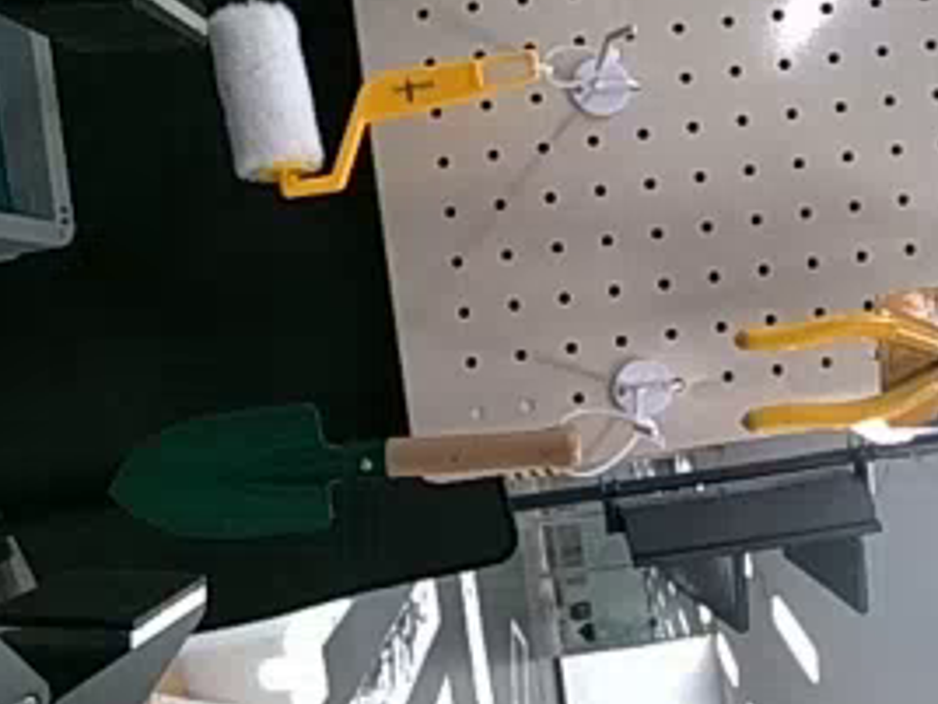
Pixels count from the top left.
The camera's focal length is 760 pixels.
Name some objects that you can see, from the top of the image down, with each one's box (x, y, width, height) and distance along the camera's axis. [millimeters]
1. yellow paint roller: [210, 0, 332, 200], 362 mm
2. metal pegboard hook: [542, 25, 98, 91], 434 mm

